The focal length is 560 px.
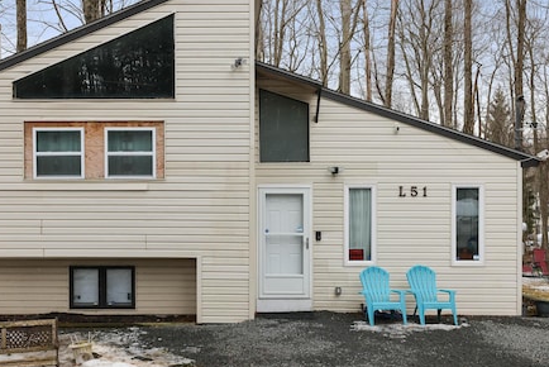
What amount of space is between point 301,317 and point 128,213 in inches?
129

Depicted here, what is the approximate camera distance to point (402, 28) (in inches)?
997

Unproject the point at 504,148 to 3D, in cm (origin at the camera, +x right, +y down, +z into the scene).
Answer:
(380, -59, 964)

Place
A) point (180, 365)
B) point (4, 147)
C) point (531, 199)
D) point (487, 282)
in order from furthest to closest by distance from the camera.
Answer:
point (531, 199)
point (487, 282)
point (4, 147)
point (180, 365)

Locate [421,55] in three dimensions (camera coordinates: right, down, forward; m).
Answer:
(6.65, -5.84, 25.87)

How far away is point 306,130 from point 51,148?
426cm

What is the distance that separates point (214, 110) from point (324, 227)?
2.80 m

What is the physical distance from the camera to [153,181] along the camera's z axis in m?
8.55

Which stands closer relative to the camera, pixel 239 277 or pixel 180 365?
pixel 180 365

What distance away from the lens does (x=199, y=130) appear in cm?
863

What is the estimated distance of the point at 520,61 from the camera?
19444mm

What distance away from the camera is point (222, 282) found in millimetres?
8689

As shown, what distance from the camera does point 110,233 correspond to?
8.50 m

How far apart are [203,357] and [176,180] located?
9.28 ft

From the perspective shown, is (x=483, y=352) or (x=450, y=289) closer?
(x=483, y=352)

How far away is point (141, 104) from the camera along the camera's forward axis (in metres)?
8.55

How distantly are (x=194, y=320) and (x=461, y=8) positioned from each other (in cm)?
1686

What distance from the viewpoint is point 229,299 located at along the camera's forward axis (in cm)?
871

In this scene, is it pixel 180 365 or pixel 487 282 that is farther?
pixel 487 282

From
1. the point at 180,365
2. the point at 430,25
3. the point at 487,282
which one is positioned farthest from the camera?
the point at 430,25

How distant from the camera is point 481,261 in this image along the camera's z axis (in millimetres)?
9836

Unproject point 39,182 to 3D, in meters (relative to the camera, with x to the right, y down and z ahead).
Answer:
(-3.63, -0.01, 8.39)

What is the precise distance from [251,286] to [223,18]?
4202 millimetres
